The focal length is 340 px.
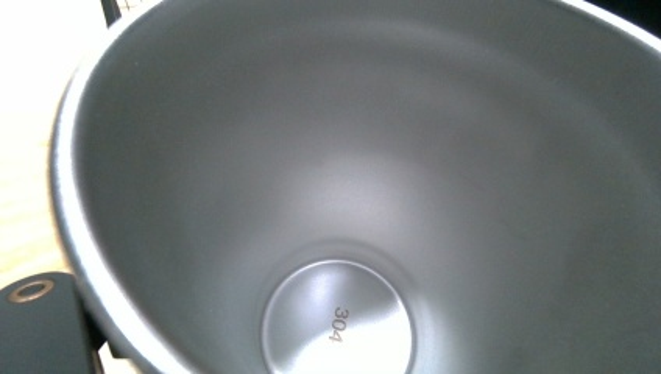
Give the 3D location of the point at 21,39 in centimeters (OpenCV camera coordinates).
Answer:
(-27.7, -13.2, 30.1)

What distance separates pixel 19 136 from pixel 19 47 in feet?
0.394

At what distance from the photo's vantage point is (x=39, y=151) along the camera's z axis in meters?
0.226

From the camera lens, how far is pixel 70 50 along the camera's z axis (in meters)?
0.300

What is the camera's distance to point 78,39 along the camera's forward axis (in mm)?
312

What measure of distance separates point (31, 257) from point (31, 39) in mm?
237

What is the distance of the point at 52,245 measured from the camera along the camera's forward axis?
0.186m

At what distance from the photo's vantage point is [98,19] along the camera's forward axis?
0.337 meters

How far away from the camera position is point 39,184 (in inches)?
8.27

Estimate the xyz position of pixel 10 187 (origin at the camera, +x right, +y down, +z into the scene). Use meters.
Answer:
(-0.197, 0.000, 0.206)

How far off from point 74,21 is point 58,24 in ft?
0.044

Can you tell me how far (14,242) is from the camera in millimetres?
185

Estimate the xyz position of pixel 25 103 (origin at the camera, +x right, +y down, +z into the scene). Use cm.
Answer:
(-23.0, -6.3, 25.3)

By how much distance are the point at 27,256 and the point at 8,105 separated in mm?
141

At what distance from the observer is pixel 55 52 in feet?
0.973

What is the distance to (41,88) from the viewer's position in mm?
265
